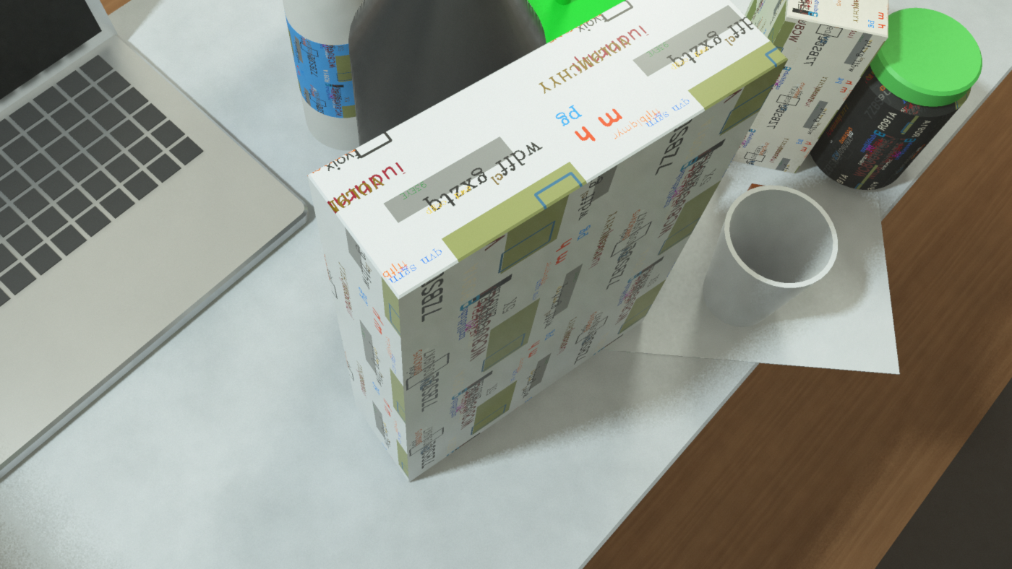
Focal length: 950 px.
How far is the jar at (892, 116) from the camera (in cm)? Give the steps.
True size ≈ 12.7 cm
Edges: (852, 187), (950, 17)
Size in pixels = sqrt((950 - 852)^2 + (187 - 17)^2) = 196 px
Distance from the camera = focal length * true size / size in pixels = 950 * 12.7 / 196 = 61.6 cm
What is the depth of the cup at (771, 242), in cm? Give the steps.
True size ≈ 9.3 cm
Edges: (703, 292), (821, 207)
Size in pixels = sqrt((821 - 703)^2 + (292 - 207)^2) = 145 px
Distance from the camera = focal length * true size / size in pixels = 950 * 9.3 / 145 = 60.9 cm
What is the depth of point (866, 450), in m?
1.359
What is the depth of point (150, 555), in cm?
54.4
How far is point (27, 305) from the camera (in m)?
0.588
